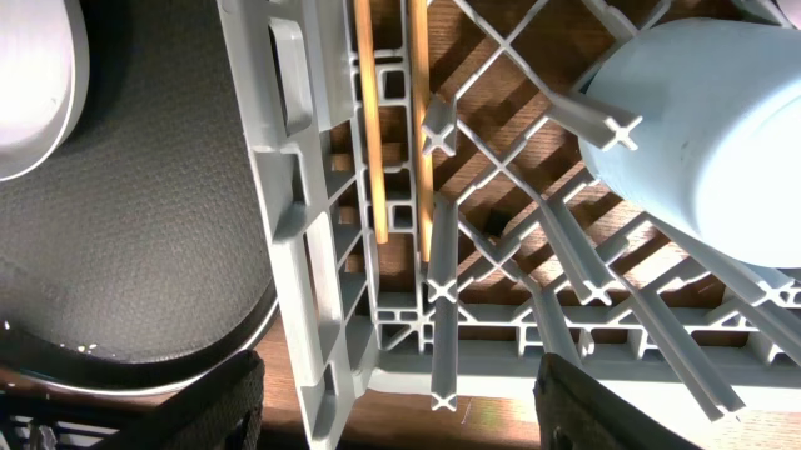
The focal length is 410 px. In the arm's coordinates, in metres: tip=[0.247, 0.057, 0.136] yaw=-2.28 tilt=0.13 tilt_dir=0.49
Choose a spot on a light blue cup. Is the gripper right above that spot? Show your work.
Light blue cup: at (714, 139)
Going straight down, the gripper lands at: (428, 202)
Gap right in the image ≈ 0.078 m
Gap up in the image ≈ 0.050 m
Image right, in the arm's axes = (cos(yaw), sin(yaw)) = (cos(-2.28), sin(-2.28)) = (-0.651, -0.759)
Image up, in the arm's axes = (-sin(yaw), cos(yaw)) = (0.759, -0.651)
Move = gap right × image right + gap up × image up = 0.078 × (-0.651, -0.759) + 0.050 × (0.759, -0.651) = (-0.013, -0.092) m
Target = tip + move = (0.247, 0.057) + (-0.013, -0.092) = (0.234, -0.035) m
Length of the move = √((-0.013)² + (-0.092)²) = 0.093 m
Lined up (within 0.02 m)? 0.093 ≥ 0.02, so no
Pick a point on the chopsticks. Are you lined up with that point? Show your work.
Chopsticks: at (372, 125)
Going straight down, the gripper lands at: (428, 202)
Gap right in the image ≈ -0.028 m
Gap up in the image ≈ 0.039 m
Image right, in the arm's axes = (cos(yaw), sin(yaw)) = (cos(-2.28), sin(-2.28)) = (-0.651, -0.759)
Image up, in the arm's axes = (-sin(yaw), cos(yaw)) = (0.759, -0.651)
Move = gap right × image right + gap up × image up = -0.028 × (-0.651, -0.759) + 0.039 × (0.759, -0.651) = (0.048, -0.004) m
Target = tip + move = (0.247, 0.057) + (0.048, -0.004) = (0.295, 0.053) m
Length of the move = √(0.048² + (-0.004)²) = 0.048 m
Lined up (within 0.02 m)? 0.048 ≥ 0.02, so no
